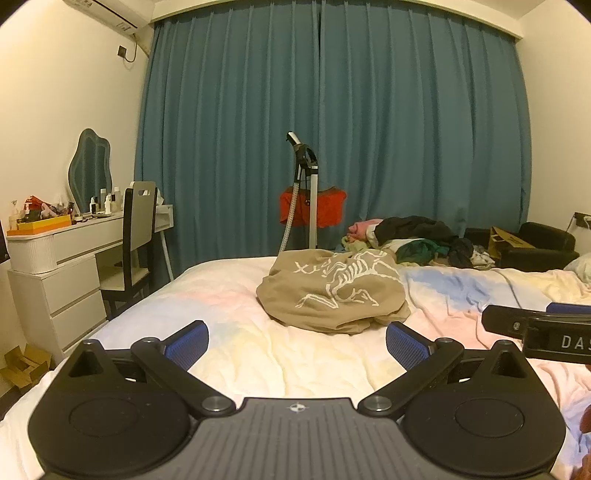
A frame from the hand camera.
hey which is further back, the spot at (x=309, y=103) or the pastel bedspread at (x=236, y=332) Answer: It's the spot at (x=309, y=103).
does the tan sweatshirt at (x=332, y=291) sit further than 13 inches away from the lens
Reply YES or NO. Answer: YES
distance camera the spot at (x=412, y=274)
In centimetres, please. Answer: 73 centimetres or so.
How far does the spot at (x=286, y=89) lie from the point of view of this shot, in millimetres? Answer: Approximately 1611 millimetres.
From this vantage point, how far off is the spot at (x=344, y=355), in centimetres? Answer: It's 42 centimetres away.
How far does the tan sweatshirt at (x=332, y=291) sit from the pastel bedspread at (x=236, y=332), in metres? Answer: The distance is about 0.19 metres.
